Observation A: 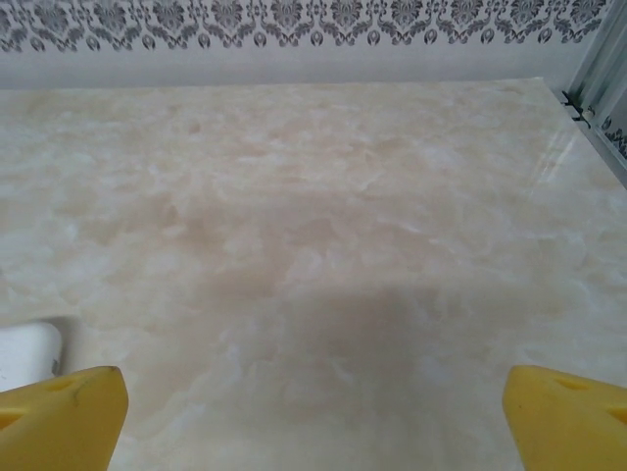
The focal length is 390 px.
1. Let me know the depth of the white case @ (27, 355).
0.205 m
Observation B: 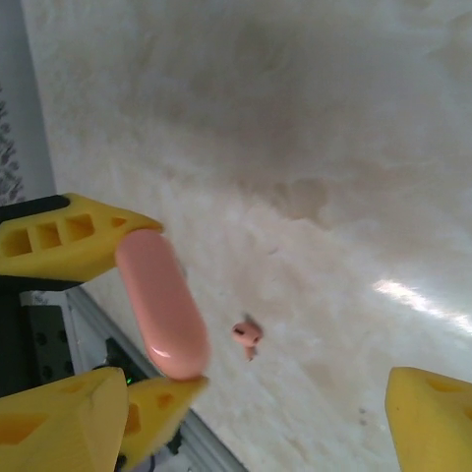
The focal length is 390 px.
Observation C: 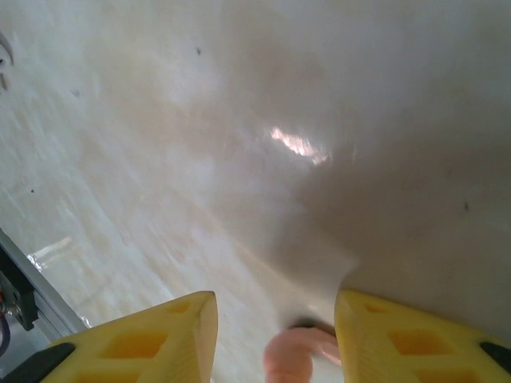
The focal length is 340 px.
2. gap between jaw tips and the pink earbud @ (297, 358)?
0.020 m
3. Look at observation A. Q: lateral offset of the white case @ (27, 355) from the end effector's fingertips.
left 0.154 m
